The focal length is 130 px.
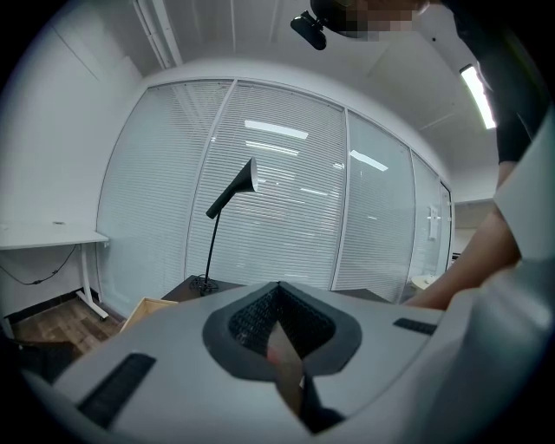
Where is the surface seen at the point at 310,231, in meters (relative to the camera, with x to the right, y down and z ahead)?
(0.226, 0.081, 0.877)

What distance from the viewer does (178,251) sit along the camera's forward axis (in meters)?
0.742

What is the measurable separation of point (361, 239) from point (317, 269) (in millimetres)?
431

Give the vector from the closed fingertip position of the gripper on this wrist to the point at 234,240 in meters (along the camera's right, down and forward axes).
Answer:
(-0.275, 0.076, 0.690)

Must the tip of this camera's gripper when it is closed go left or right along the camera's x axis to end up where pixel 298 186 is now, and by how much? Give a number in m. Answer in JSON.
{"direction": "right", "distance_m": 0.141}

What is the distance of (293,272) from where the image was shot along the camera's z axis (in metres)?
0.853

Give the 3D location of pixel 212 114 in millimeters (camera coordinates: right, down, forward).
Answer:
(-492, -818, 787)

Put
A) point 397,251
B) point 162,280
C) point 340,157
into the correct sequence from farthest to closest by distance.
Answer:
point 397,251
point 340,157
point 162,280

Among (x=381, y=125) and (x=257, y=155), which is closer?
(x=257, y=155)

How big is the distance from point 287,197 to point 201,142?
0.726 m

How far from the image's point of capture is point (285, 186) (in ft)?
2.821

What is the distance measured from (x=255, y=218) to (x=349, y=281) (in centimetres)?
87.8

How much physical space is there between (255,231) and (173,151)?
2.766 feet

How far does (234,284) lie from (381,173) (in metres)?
1.503

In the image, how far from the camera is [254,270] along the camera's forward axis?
81.3 centimetres

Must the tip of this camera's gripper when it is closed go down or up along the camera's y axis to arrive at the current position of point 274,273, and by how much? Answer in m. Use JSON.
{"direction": "down", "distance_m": 0.302}

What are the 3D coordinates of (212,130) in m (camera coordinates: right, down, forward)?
(-0.465, -0.645, 0.778)

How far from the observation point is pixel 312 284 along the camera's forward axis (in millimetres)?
872

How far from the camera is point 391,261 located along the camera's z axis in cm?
100.3

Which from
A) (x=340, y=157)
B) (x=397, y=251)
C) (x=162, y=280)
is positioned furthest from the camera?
(x=397, y=251)

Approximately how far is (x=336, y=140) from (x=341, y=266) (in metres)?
1.020

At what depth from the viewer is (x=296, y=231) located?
0.862 meters

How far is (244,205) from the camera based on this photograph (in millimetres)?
816

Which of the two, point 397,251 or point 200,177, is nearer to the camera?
point 200,177

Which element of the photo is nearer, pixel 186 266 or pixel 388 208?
pixel 186 266

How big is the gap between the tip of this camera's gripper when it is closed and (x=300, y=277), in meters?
0.838

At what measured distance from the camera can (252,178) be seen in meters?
0.497
